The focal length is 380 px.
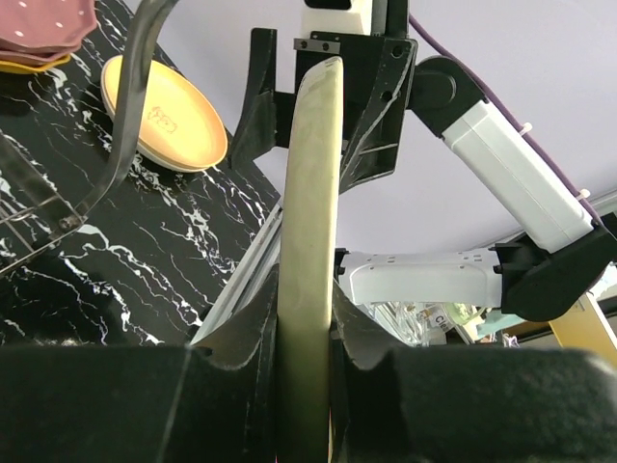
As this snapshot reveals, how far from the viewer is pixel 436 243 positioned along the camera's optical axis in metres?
0.813

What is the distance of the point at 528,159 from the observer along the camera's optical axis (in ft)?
1.213

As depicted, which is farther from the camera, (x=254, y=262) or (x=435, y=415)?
(x=254, y=262)

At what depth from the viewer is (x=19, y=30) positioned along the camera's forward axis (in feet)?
1.299

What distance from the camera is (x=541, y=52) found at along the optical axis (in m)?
0.601

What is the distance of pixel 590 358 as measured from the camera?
3.4 cm

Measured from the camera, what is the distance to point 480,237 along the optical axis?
0.786 metres

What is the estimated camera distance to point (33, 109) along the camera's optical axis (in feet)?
1.378

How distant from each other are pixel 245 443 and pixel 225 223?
0.554 meters

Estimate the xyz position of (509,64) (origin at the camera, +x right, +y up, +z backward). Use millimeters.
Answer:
(332, 284, -618)

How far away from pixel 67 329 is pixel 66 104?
11.10 inches

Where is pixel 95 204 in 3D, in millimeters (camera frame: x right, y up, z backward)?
(-181, 25, -315)

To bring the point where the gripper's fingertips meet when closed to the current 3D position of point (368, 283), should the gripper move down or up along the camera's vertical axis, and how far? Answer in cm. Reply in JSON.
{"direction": "down", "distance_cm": 4.2}

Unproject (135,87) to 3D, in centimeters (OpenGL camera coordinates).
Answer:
(-12.2, 10.3, -26.1)

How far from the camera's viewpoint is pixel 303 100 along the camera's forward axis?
10.3cm

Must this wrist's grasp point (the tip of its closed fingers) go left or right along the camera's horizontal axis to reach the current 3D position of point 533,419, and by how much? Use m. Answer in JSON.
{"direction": "right", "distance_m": 0.020}

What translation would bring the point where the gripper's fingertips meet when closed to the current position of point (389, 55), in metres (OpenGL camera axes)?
(0.061, 0.151, -0.126)

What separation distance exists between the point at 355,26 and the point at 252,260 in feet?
1.317

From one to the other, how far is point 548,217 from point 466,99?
0.500 feet

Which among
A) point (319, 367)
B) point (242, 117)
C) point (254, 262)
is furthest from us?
point (254, 262)

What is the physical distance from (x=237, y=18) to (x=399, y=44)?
49.7 cm

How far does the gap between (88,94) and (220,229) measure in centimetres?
25.3

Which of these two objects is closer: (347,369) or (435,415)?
(435,415)

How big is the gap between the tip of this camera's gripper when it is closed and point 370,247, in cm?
71.6

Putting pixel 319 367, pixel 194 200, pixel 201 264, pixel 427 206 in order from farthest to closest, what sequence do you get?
pixel 427 206 > pixel 194 200 > pixel 201 264 > pixel 319 367

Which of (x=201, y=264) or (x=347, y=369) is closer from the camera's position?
(x=347, y=369)

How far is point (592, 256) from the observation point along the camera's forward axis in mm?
376
